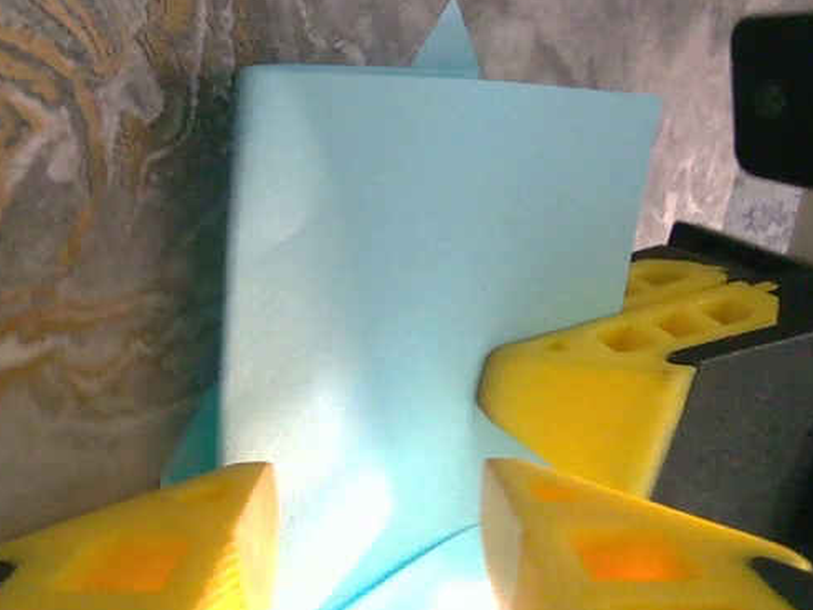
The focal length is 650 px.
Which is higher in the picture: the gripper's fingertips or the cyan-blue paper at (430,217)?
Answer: the cyan-blue paper at (430,217)
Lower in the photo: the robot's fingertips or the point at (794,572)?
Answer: the point at (794,572)
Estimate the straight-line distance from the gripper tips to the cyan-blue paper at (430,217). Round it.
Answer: 2 in
